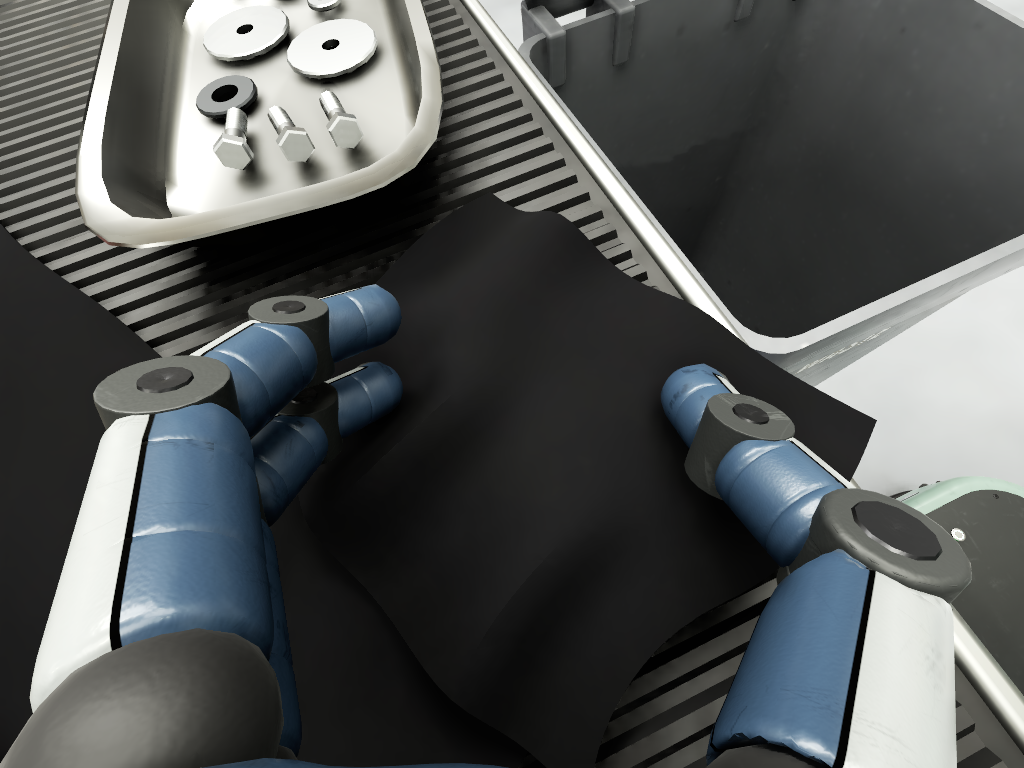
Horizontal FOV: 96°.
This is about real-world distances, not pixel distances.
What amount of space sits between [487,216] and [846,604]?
0.150 meters

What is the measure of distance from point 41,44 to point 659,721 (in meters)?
0.425

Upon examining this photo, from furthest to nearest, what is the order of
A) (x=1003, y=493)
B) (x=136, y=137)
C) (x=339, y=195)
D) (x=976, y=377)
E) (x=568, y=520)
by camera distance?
(x=976, y=377) → (x=1003, y=493) → (x=136, y=137) → (x=339, y=195) → (x=568, y=520)

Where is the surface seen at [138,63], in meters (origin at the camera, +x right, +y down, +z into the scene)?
(-0.165, -0.141, 0.202)

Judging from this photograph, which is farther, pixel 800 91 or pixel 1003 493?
pixel 1003 493

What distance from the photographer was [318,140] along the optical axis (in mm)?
196

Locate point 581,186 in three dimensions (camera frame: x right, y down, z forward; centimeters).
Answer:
(2.7, -7.7, 17.8)

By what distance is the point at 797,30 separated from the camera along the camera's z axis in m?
0.654

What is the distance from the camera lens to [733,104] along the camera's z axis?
0.727m

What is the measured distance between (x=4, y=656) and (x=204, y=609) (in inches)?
5.54

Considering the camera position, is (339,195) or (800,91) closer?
(339,195)

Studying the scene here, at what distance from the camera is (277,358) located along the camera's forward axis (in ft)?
0.285

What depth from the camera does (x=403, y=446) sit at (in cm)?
11.9

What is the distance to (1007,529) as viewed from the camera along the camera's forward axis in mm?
787

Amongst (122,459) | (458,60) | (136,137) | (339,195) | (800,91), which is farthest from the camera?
(800,91)

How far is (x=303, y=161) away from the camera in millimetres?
187

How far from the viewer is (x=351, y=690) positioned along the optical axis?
0.110 metres

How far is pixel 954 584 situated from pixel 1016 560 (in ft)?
3.552

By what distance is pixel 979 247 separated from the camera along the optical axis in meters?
0.566

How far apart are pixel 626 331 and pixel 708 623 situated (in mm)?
82

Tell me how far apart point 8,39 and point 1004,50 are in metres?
0.852

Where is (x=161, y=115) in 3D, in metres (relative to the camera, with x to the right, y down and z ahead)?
(-0.156, -0.119, 0.203)

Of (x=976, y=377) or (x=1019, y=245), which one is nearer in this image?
(x=1019, y=245)
